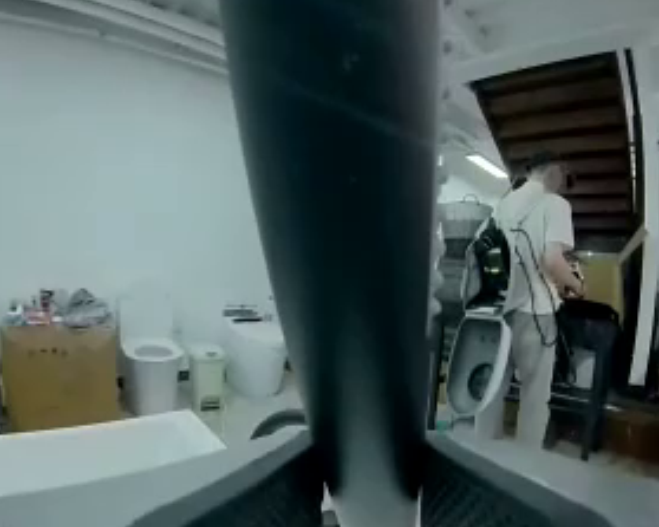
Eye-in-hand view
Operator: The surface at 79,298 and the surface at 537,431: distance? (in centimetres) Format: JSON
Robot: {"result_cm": 287}
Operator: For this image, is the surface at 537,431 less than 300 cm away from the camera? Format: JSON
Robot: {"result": true}
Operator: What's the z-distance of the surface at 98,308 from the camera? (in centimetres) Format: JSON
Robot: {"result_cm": 214}
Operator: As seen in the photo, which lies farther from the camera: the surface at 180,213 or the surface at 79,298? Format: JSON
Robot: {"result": "surface at 180,213"}
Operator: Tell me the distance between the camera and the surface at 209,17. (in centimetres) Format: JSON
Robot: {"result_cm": 291}
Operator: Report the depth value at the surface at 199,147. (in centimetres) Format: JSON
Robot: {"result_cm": 318}
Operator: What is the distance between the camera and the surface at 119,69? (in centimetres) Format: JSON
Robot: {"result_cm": 264}
